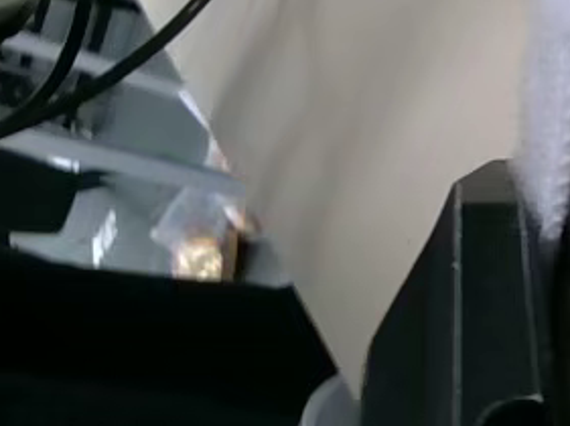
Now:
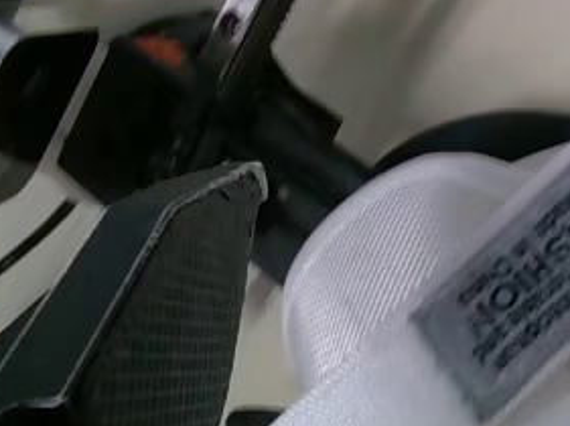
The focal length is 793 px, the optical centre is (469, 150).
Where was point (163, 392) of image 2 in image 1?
on the gripper
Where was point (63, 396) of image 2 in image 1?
on the gripper
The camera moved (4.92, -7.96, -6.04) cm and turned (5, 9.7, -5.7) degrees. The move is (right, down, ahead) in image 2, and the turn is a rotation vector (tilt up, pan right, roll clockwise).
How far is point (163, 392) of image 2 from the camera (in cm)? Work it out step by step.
In image 1: it moves with the camera, so can't triangulate
Depth ≈ 7.0 cm
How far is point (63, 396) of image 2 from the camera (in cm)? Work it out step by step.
In image 1: it moves with the camera, so can't triangulate
Depth ≈ 5.7 cm
